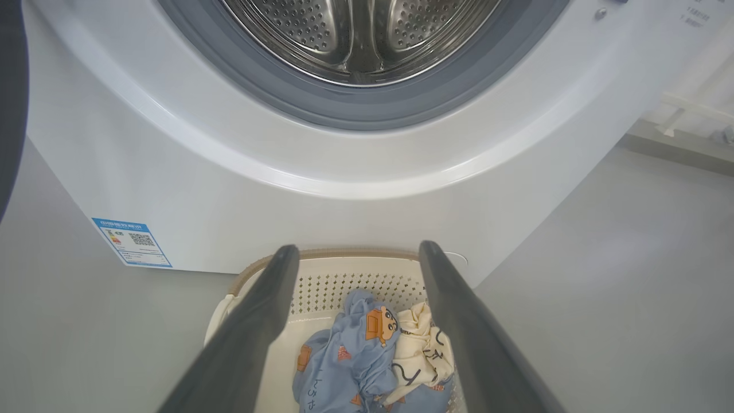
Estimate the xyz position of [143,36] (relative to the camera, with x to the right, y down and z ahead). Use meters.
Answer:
(-0.178, -0.148, 0.213)

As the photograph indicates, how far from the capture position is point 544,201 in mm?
352

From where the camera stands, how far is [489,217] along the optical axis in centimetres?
36.8

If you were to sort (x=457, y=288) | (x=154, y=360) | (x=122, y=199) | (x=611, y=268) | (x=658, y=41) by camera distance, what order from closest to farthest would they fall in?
1. (x=457, y=288)
2. (x=658, y=41)
3. (x=122, y=199)
4. (x=154, y=360)
5. (x=611, y=268)

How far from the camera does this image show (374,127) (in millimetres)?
288

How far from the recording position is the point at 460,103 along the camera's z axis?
272mm

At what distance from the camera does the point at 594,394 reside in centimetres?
46.7

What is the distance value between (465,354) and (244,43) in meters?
0.29

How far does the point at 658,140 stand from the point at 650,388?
4.201 ft

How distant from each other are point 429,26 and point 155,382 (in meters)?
0.71

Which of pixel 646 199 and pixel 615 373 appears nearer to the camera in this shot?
pixel 615 373

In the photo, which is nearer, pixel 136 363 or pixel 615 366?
pixel 136 363

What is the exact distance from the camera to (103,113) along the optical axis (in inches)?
9.36

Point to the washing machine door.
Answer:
(11,85)

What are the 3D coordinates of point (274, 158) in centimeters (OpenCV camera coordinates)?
(-10.1, -7.0, 30.5)

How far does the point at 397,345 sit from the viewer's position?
0.36 metres

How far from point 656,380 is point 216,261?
82.1cm

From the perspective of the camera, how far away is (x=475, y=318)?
0.235 ft

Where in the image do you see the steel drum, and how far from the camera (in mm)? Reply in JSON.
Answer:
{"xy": [362, 34], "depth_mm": 514}
